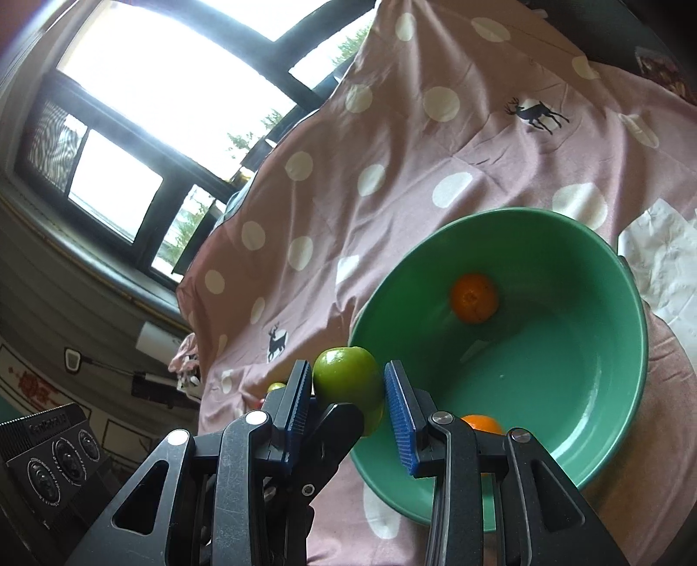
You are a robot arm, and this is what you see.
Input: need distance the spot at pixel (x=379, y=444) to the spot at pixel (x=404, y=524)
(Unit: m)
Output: 0.066 meters
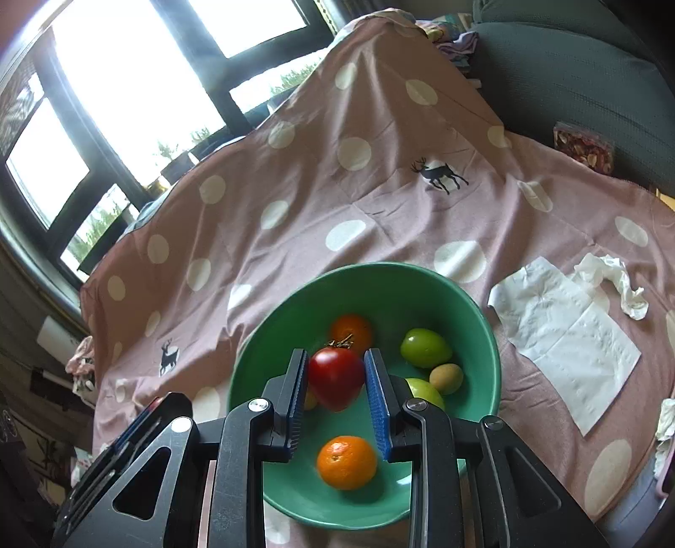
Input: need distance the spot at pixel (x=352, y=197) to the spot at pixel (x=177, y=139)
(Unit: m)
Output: 1.081 meters
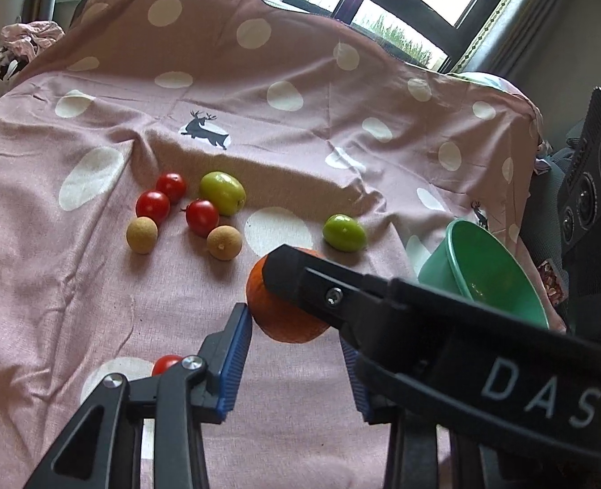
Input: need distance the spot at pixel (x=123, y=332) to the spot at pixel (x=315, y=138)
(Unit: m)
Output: 0.369 meters
